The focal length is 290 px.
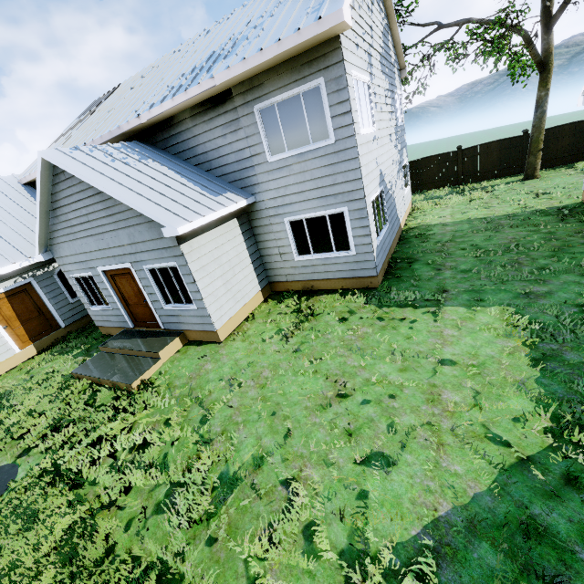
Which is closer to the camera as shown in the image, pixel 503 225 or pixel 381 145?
pixel 381 145

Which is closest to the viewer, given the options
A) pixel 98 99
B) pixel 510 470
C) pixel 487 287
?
pixel 510 470

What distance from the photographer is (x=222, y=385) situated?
6.57 metres

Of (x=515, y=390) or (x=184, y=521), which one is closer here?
(x=184, y=521)

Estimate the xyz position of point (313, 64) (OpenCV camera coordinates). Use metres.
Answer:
(0.49, -5.22, 6.70)

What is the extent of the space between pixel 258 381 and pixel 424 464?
3.51m

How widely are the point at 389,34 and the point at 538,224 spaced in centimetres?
935

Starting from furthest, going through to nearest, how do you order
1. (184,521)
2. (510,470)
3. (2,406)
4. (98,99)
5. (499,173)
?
(499,173)
(98,99)
(2,406)
(184,521)
(510,470)

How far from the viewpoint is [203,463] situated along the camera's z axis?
16.4ft

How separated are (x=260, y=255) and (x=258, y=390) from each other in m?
5.06

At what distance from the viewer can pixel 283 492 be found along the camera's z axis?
4.15 m

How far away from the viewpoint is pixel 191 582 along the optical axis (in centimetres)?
357

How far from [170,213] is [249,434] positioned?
5.07m

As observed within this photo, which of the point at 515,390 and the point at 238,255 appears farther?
the point at 238,255

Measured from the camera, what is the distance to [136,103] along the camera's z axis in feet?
31.5

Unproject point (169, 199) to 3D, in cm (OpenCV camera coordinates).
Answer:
(-305, -230, 727)

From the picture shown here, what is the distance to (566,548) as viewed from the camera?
2.90 m

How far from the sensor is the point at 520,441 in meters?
3.88

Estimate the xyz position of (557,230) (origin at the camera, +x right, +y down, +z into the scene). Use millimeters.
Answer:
(8199, -1905, 9031)

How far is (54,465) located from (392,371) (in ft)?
23.4

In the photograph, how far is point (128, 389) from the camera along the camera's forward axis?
7.53 m

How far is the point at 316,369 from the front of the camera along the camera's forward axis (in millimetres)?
6234

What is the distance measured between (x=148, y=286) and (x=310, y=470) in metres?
6.66
